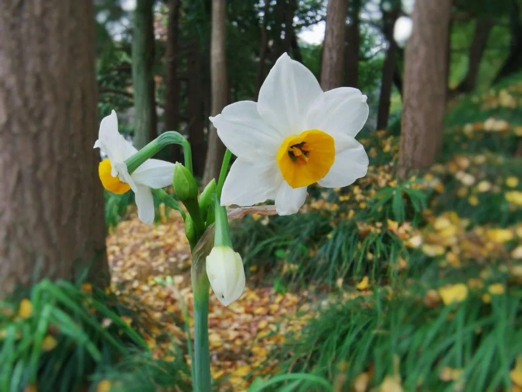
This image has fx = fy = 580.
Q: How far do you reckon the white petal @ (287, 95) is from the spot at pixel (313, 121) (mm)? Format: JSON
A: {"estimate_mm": 10}
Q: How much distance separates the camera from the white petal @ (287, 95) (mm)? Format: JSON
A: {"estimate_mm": 145}
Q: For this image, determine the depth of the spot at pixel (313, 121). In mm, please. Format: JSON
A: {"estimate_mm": 148}
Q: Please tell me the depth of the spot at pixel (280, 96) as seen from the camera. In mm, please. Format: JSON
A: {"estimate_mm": 145}
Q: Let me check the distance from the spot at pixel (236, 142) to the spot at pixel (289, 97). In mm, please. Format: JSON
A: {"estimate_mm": 18}
